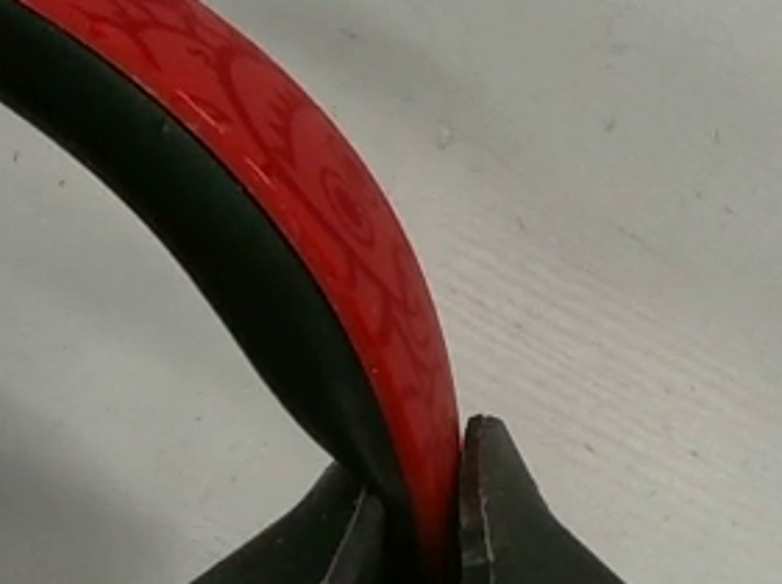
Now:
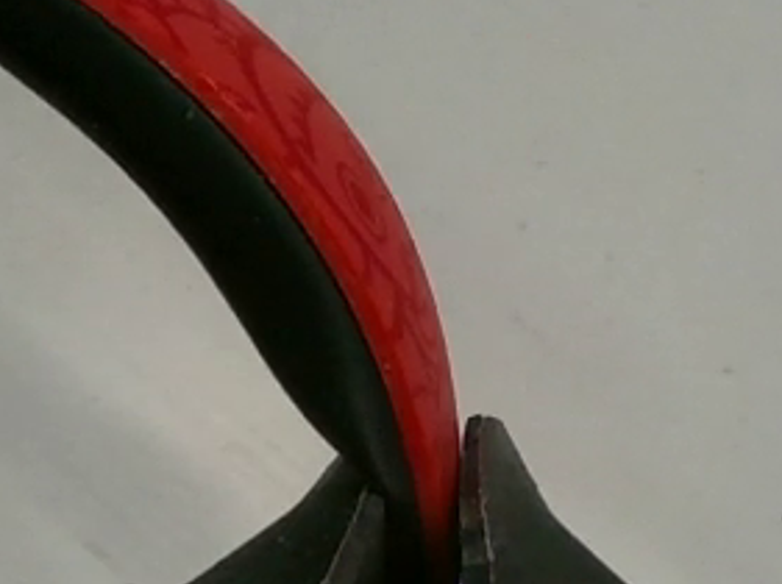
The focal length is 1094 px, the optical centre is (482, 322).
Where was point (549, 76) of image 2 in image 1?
out of view
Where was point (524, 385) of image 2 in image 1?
[644, 302]
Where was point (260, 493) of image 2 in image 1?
hidden
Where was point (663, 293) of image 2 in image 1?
out of view
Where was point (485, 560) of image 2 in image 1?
on the gripper
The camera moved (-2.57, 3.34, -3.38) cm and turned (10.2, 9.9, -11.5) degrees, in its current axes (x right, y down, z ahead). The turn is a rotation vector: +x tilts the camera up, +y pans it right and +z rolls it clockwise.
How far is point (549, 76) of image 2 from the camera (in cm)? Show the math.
Match in image 1: out of view, so can't triangulate
Depth by eye ~ 36.6 cm
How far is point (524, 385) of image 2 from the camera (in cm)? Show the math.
Match in image 1: (644, 302)
Lens distortion: small
With the camera's turn undone = (644, 302) rotated by (-10.2, -9.9, 11.5) degrees = (437, 511)
Shift in y = 511 - 385 = 126 px
Pixels from centre = 511 - 322 = 189 px
Depth = (focal length * move down - pixels from centre * move ahead) / shift = (1094 * 3.34 - 189 * (-3.38)) / 126 = (3653.96 - (-638.82)) / 126 = 4292.78 / 126 = 34.1 cm
